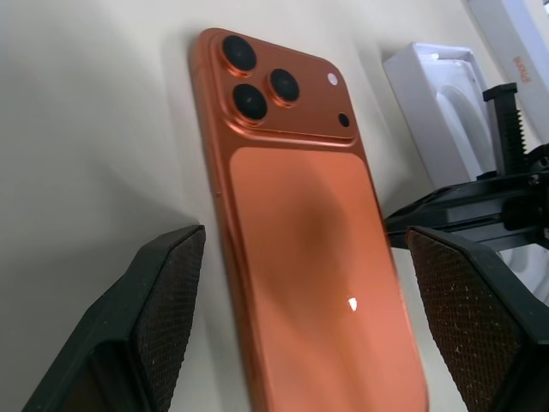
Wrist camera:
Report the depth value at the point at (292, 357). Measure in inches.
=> approximately 3.9 inches
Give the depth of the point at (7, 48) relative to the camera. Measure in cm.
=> approximately 8.4 centimeters
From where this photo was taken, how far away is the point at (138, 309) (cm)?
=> approximately 6.0 centimeters
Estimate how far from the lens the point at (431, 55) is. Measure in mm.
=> approximately 217 millimeters
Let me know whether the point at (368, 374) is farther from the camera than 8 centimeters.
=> yes
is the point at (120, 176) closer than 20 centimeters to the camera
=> yes
